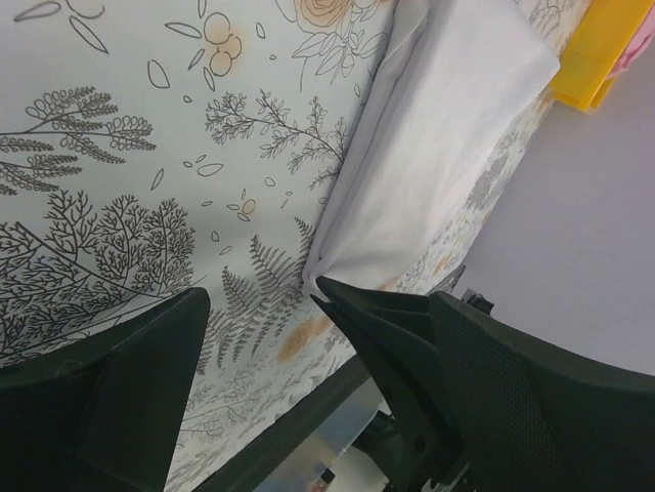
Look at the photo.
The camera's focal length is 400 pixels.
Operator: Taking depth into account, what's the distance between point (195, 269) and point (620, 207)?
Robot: 834 mm.
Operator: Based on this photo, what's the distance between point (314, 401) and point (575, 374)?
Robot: 422 mm.
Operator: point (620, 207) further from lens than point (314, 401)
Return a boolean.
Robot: True
